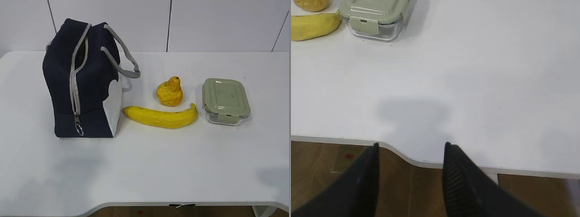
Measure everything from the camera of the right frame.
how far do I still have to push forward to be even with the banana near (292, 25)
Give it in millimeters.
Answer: 343 mm
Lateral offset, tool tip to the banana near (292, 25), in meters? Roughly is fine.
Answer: left by 0.18 m
